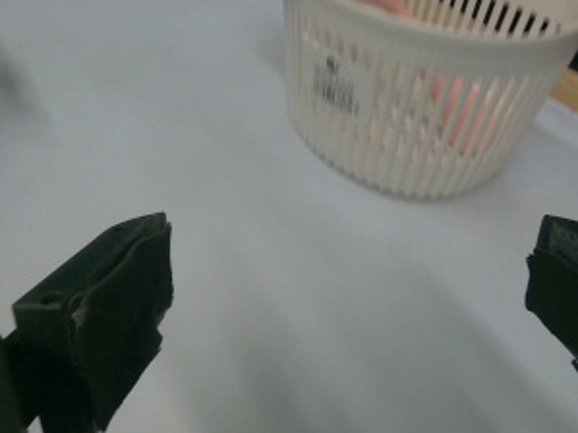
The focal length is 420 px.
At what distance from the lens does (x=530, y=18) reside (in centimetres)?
22.0

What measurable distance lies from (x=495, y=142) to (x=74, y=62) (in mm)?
301

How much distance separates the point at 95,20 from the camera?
366 millimetres

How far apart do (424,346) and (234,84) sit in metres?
0.22

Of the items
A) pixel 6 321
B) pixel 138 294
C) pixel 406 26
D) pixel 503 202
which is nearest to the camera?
pixel 138 294

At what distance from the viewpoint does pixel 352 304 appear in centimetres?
19.6

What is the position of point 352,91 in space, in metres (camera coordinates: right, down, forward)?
(0.031, -0.060, 0.200)

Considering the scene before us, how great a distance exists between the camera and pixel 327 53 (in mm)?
199

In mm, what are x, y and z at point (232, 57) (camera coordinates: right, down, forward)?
(-44, -127, 335)

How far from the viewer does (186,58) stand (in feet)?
1.08

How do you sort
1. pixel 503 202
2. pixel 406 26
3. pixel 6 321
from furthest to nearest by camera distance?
pixel 503 202 → pixel 6 321 → pixel 406 26

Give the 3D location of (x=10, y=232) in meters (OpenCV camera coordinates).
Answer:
(-0.140, 0.008, 0.217)

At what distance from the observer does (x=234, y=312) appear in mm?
192

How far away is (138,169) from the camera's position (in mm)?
250

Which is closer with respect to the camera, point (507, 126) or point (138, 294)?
point (138, 294)

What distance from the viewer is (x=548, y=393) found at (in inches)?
6.71

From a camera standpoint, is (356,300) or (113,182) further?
(113,182)

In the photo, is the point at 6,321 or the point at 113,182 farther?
the point at 113,182

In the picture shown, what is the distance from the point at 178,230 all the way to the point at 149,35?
0.21m

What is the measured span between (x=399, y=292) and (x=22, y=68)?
310mm

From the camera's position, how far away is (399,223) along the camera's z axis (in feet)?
0.75

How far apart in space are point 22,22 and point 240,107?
0.726 ft

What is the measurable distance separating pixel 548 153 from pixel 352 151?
143mm
